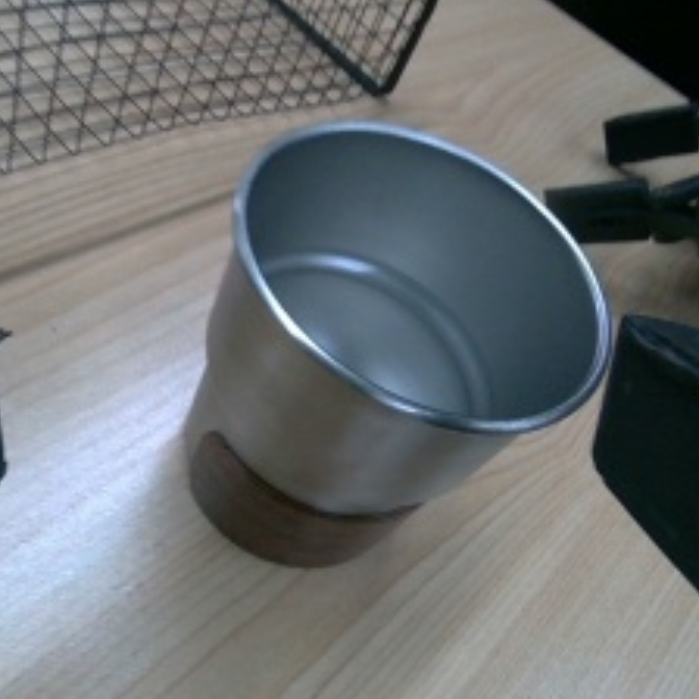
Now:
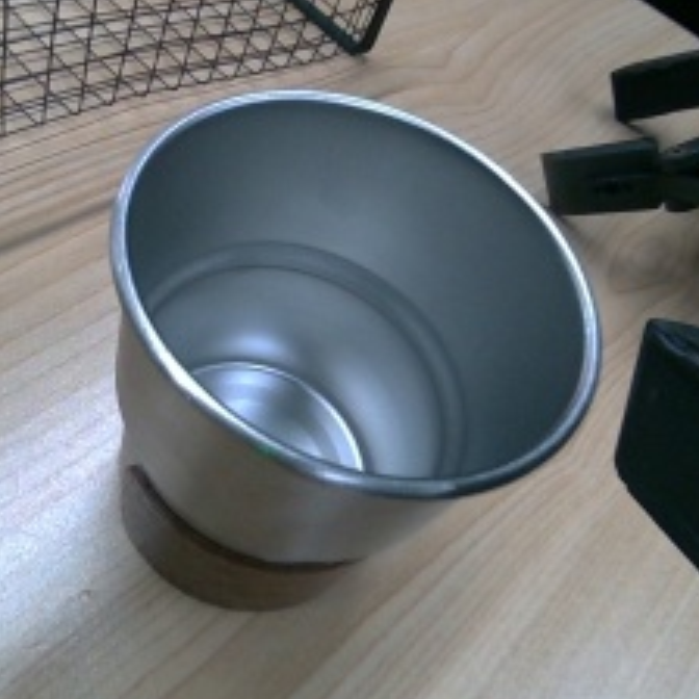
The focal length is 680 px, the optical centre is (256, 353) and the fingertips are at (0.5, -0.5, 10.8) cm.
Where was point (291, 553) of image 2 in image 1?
[353, 499]
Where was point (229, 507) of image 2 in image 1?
[307, 451]
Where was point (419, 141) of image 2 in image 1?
[457, 167]
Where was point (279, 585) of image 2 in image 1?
[335, 536]
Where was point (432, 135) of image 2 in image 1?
[468, 162]
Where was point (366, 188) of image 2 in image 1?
[409, 206]
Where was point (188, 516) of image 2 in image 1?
[261, 470]
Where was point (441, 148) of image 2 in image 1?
[475, 173]
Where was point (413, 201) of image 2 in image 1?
[450, 217]
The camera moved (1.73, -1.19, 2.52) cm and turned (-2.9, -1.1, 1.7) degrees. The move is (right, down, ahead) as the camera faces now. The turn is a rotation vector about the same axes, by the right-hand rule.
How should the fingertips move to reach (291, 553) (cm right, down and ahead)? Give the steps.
In image 1: (353, 499)
Lens distortion: small
With the camera's turn undone = (353, 499) rotated by (2.9, 1.1, -1.7) degrees = (369, 461)
Disparity in y = 461 - 553 = -92 px
Pixels from centre = 461 - 353 = 108 px
Depth = (focal length * move down - pixels from centre * move ahead) / disparity = (680 * (-1.19) - 108 * 2.52) / (-92) = (-809.2 - 272.16) / (-92) = -1081.36 / (-92) = 11.8 cm
Right of the camera = (x - centre x) * depth / focal length = (291 - 256) * 11.8 / 680 = 0.6 cm
Down from the camera = (y - centre y) * depth / focal length = (553 - 353) * 11.8 / 680 = 3.5 cm
Offset = (right, down, depth) - fingertips = (0.6, 3.5, 11.8) - (0.5, -0.5, 10.8) = (0.1, 4.0, 1.0) cm
Between the fingers? no
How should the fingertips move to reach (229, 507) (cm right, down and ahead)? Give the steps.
In image 1: (307, 451)
Lens distortion: small
With the camera's turn undone = (307, 451) rotated by (2.9, 1.1, -1.7) degrees = (322, 414)
Disparity in x = 322 - 229 = 93 px
Pixels from centre = 322 - 256 = 66 px
Depth = (focal length * move right - pixels from centre * move ahead) / disparity = (680 * 1.73 - 66 * 2.52) / 93 = (1176.4 - 166.32) / 93 = 1010.08 / 93 = 10.9 cm
Right of the camera = (x - centre x) * depth / focal length = (229 - 256) * 10.9 / 680 = -0.4 cm
Down from the camera = (y - centre y) * depth / focal length = (507 - 353) * 10.9 / 680 = 2.5 cm
Offset = (right, down, depth) - fingertips = (-0.4, 2.5, 10.9) - (0.5, -0.5, 10.8) = (-0.9, 3.0, 0.1) cm
Between the fingers? no
